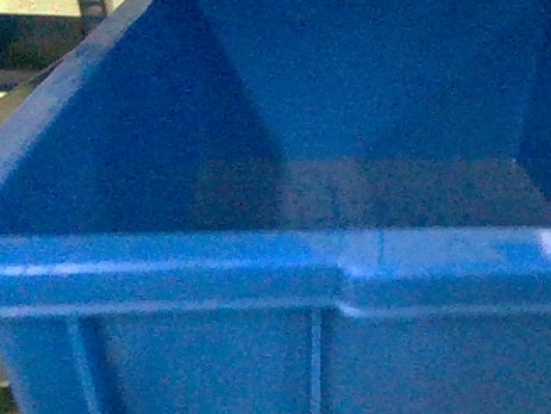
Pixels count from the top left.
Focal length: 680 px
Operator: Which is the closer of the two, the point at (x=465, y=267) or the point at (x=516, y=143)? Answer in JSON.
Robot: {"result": "point at (x=465, y=267)"}
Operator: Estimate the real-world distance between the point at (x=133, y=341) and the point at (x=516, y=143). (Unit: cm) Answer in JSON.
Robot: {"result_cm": 55.0}
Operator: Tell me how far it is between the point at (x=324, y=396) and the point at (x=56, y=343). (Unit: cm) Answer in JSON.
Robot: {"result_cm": 7.9}
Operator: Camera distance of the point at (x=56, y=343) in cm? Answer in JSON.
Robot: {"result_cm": 19.9}
